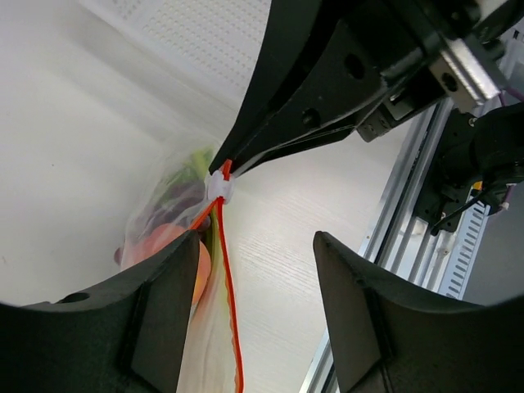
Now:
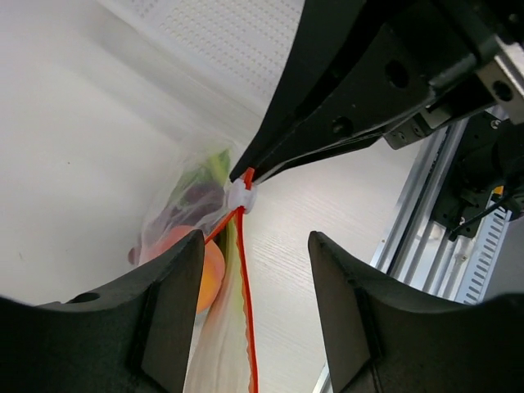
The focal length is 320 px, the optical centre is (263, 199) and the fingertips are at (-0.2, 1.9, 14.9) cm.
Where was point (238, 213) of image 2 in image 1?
[218, 205]
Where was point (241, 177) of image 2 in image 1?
[219, 169]
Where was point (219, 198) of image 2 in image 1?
[200, 192]
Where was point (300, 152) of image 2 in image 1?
[275, 143]
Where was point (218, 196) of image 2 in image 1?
[199, 190]
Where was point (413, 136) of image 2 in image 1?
[381, 128]
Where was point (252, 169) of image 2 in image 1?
[230, 161]
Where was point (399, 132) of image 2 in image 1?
[368, 124]
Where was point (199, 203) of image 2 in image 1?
[180, 197]
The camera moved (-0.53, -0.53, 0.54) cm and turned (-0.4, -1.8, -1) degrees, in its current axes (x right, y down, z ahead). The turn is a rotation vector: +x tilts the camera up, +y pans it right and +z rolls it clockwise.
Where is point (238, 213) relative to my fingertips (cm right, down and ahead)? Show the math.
Same point in image 1: (218, 205)
Lens distortion: small
Corrected for the turn = (218, 205) rotated by (0.4, 1.8, 1) degrees = (228, 202)
Shift in y = 202 - 213 = -11 px
Pixels from centre = 202 - 199 = 3 px
Depth = (focal length × move down - pixels from centre × move ahead) / shift = (320 × (-0.53) - 3 × 0.54) / (-11) = (-169.6 - 1.62) / (-11) = -171.22 / (-11) = 15.6 cm
Right of the camera = (x - centre x) × depth / focal length = (238 - 263) × 15.6 / 320 = -1.2 cm
Down from the camera = (y - centre y) × depth / focal length = (213 - 199) × 15.6 / 320 = 0.7 cm
Offset = (right, down, depth) - fingertips = (-1.2, 0.7, 15.6) - (-0.2, 1.9, 14.9) = (-1.0, -1.2, 0.7) cm
Would the fingertips close on that exact spot? maybe
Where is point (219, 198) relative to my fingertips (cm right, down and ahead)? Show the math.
Same point in image 1: (200, 192)
Lens distortion: small
Corrected for the turn = (200, 192) rotated by (0.4, 1.8, 1) degrees = (211, 189)
Shift in y = 189 - 198 = -9 px, too small to triangulate
Estimated depth ≈ 37.7 cm
Right of the camera = (x - centre x) × depth / focal length = (219 - 263) × 37.7 / 320 = -5.2 cm
Down from the camera = (y - centre y) × depth / focal length = (198 - 199) × 37.7 / 320 = -0.1 cm
Offset = (right, down, depth) - fingertips = (-5.2, -0.1, 37.7) - (-0.2, 1.9, 14.9) = (-5.0, -2.0, 22.8) cm
Would the fingertips close on that exact spot? no
